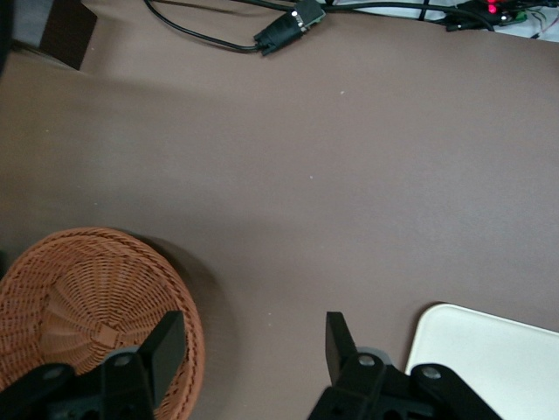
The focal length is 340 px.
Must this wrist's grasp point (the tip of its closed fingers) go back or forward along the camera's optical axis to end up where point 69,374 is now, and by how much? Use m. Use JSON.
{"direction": "back", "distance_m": 0.061}

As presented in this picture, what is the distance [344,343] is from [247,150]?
352mm

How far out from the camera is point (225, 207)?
446 mm

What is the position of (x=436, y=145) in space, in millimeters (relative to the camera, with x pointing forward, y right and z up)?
(411, 188, 84)

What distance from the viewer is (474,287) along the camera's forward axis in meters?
0.40

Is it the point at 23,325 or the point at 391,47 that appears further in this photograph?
the point at 23,325

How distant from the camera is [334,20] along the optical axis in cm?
42.8

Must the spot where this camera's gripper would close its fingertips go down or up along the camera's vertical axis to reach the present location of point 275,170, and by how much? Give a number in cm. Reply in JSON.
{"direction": "up", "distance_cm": 11.0}

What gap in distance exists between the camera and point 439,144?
0.41 meters

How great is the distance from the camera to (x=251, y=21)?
1.452 feet

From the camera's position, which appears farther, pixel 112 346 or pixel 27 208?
pixel 27 208

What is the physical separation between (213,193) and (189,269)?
10.7 centimetres

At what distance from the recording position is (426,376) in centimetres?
10.0

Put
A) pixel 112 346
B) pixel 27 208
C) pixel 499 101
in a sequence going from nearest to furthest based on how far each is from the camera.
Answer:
pixel 499 101
pixel 112 346
pixel 27 208

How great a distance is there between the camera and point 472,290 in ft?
1.33

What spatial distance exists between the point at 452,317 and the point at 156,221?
39.4 cm

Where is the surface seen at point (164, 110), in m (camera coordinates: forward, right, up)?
(0.458, -0.159, 0.141)

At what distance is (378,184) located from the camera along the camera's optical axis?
42.0cm

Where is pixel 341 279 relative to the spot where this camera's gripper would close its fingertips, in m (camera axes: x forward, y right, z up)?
(0.262, 0.088, -0.029)

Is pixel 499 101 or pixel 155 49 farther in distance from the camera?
pixel 155 49

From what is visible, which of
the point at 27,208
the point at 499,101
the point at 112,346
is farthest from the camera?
the point at 27,208

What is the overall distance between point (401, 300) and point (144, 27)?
1.627 ft

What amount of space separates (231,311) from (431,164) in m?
0.31

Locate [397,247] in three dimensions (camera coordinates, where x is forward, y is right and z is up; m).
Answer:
(0.417, 0.143, -0.040)

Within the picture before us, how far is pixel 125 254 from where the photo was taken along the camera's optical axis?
441 millimetres

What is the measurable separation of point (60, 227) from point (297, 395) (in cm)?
39.9

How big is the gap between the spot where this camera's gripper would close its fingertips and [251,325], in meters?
0.29
